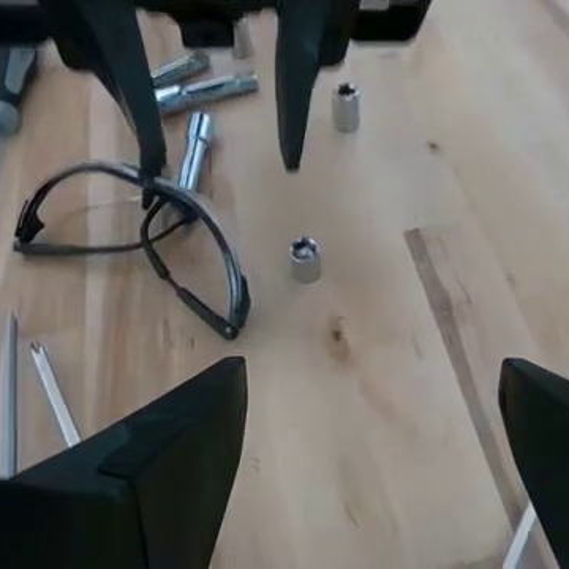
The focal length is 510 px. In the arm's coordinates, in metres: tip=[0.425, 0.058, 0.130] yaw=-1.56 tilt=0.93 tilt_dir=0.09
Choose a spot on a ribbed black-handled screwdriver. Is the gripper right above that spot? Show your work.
Ribbed black-handled screwdriver: pixel (15, 60)
Spot straight below the gripper: (382, 494)
Offset right in the image ≈ -0.241 m
Offset up in the image ≈ 0.279 m
Image right, in the arm's axes = (cos(yaw), sin(yaw)) = (cos(-1.56), sin(-1.56)) = (0.011, -1.000)
Image up, in the arm's axes = (-sin(yaw), cos(yaw)) = (1.000, 0.011)
Move = offset right × image right + offset up × image up = -0.241 × (0.011, -1.000) + 0.279 × (1.000, 0.011) = (0.276, 0.244) m
Target = tip + move = (0.425, 0.058) + (0.276, 0.244) = (0.701, 0.302) m
Length of the move = √(0.276² + 0.244²) = 0.368 m
Lined up (within 0.02 m)? 0.368 ≥ 0.02, so no
